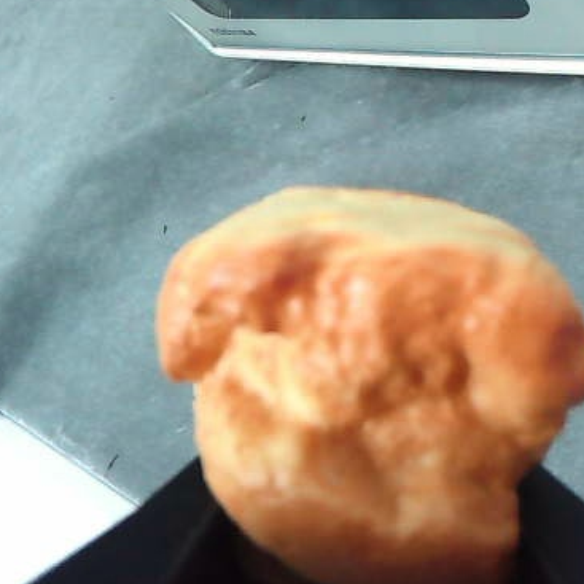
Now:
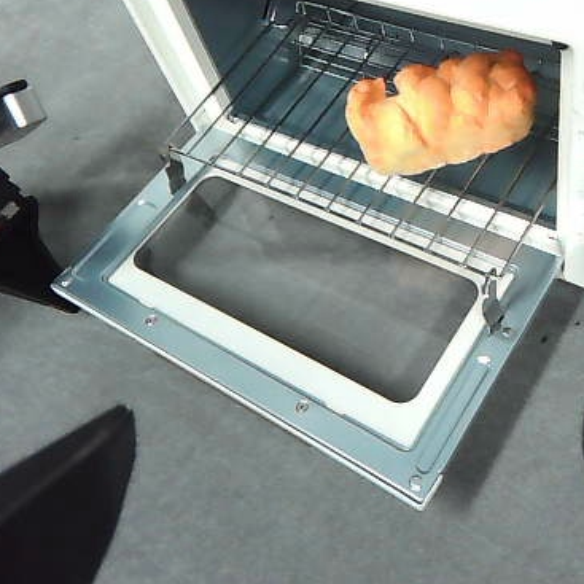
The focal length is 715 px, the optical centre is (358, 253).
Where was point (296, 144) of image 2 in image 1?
[301, 23]
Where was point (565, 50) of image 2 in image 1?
out of view
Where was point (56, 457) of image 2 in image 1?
on the gripper
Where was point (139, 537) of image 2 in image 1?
hidden
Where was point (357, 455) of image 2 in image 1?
hidden
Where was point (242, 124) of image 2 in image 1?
[244, 23]
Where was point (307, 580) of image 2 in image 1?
hidden
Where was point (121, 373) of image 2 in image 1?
hidden
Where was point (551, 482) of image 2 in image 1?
out of view
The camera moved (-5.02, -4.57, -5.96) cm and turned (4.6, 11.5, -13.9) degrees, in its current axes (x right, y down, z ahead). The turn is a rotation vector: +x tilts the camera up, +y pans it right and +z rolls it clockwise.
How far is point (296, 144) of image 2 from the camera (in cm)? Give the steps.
In image 1: (301, 23)
Lens distortion: small
With the camera's turn undone = (301, 23) rotated by (-4.6, -11.5, 13.9) degrees = (208, 55)
Parallax in y = 55 - 144 = -89 px
Pixels from centre = 55 - 253 = -198 px
Depth = (focal length · move down - pixels from centre · move ahead) / parallax = (715 · (-4.57) - (-198) · (-5.96)) / (-89) = (-3267.55 - 1180.08) / (-89) = -4447.63 / (-89) = 50.0 cm
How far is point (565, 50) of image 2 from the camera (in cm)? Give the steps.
In image 1: out of view, so can't triangulate
Estimated depth ≈ 29.4 cm
